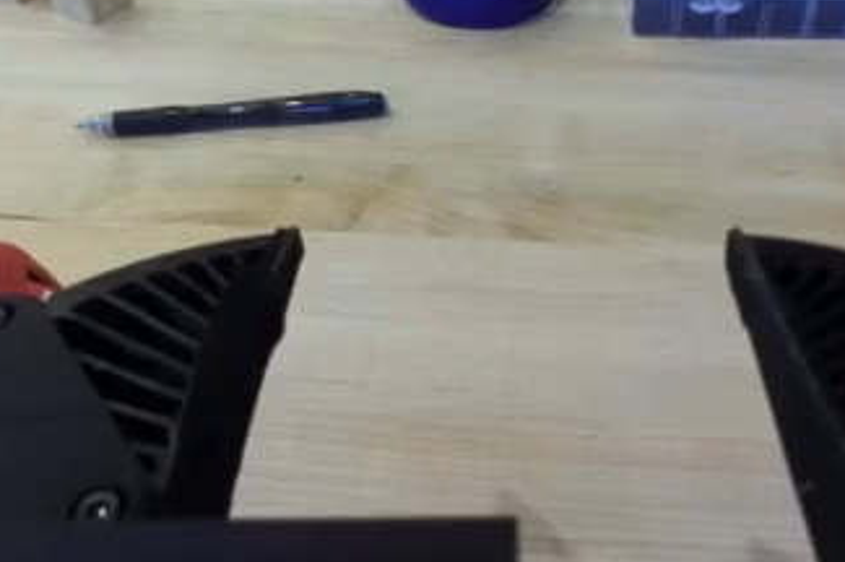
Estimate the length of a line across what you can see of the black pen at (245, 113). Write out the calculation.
True span ≈ 14.6 cm
Edge pixels: (79, 127), (385, 103)
Span in the image = √((385 − 79)² + (127 − 103)²) = 307 px
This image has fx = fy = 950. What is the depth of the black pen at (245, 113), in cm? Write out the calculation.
Depth = focal length × true span / span in the image = 950 × 14.6 / 307 = 45.2 cm
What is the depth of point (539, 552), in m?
0.300
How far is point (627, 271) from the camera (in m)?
0.391
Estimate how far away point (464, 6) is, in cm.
51.8
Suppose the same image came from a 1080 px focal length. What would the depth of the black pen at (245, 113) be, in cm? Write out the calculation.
Depth = focal length × true span / span in the image = 1080 × 14.6 / 307 = 51.4 cm
